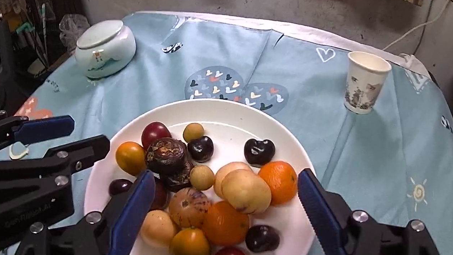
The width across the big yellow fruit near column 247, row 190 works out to 2 in.
